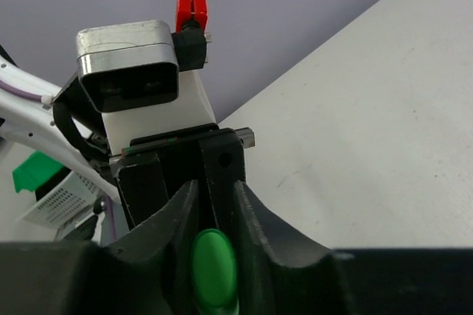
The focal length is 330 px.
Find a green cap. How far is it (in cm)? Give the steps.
Location: (213, 256)
Edges: (193, 280), (236, 277)
Size in the image = sqrt((236 - 193)**2 + (280 - 277)**2) = 43 px
Actual size ~ 1.4 cm
Distance = focal length * actual size / size in the image = 330 * 1.4 / 43 = 10.7 cm
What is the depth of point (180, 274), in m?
0.086
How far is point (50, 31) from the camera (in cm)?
63.8
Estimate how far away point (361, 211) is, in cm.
39.5
